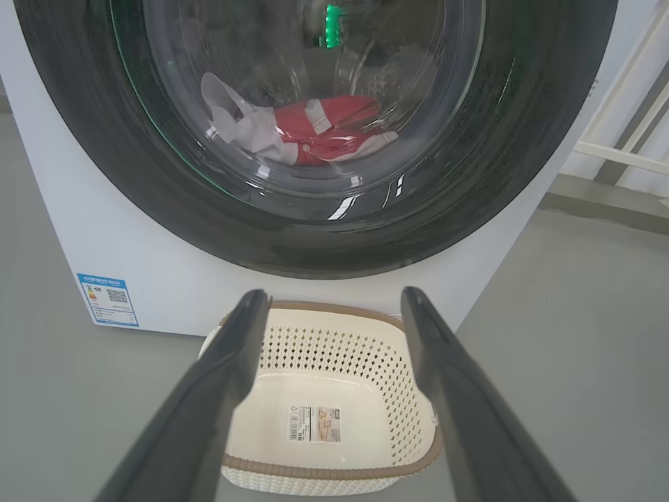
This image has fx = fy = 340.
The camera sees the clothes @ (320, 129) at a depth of 40.0 centimetres.
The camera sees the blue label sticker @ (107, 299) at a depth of 46.8 centimetres.
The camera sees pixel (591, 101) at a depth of 31.6 centimetres.
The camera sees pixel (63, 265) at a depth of 57.1 centimetres.
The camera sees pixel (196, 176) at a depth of 36.7 centimetres.
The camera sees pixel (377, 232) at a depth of 39.5 centimetres.
